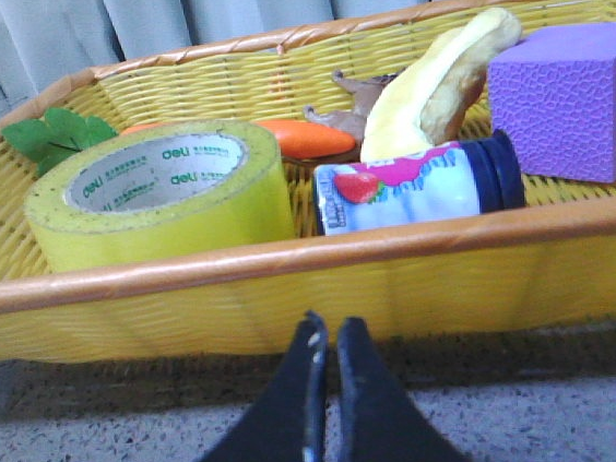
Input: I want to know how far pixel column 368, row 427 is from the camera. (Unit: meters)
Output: 0.074 meters.
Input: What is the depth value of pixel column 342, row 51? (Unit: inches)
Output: 14.9 inches.
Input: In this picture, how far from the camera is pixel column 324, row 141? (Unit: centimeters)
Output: 31.2 centimeters.
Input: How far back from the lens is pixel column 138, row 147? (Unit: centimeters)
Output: 27.6 centimeters.
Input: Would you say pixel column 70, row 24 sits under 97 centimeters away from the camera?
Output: Yes.
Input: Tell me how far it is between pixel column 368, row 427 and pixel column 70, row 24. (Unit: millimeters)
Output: 621 millimeters.
